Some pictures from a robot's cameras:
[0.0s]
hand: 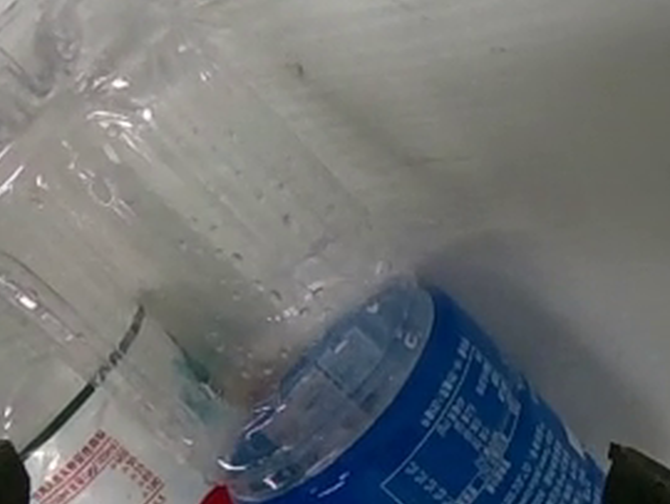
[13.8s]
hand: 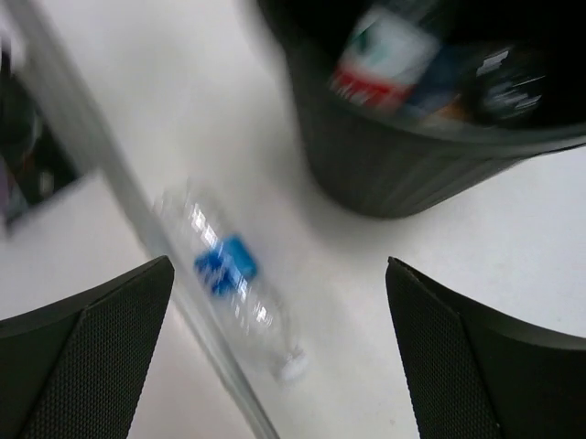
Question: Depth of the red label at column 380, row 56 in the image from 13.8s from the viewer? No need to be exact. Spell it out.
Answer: twenty-seven centimetres

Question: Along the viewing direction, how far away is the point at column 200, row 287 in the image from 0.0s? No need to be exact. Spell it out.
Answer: twenty-four centimetres

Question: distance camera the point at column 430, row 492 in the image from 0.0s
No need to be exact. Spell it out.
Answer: eighteen centimetres

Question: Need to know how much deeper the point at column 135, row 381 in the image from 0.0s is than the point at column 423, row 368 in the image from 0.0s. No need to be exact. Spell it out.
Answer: three centimetres

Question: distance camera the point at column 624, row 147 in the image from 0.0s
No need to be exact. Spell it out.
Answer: twenty centimetres

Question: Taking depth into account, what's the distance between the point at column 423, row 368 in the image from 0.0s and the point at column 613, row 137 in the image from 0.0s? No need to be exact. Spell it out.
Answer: six centimetres

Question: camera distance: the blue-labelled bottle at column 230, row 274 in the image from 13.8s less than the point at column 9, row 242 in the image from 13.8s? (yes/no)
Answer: yes

